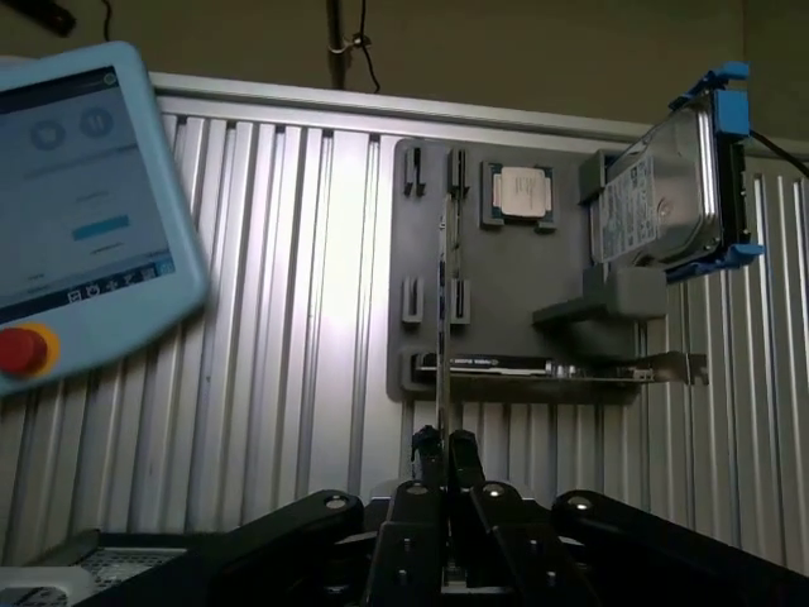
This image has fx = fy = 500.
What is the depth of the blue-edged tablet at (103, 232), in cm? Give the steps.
Physical size ≈ 22.9 cm
Edge pixels: (103, 44), (103, 362)
Size in pixels = 362 − 44 = 318 px
Distance from the camera = focal length × physical size ÷ size in pixels = 500 × 22.9 ÷ 318 = 36.0 cm
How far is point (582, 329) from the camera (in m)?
0.409
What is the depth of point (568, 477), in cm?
39.8
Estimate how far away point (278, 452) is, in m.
0.375
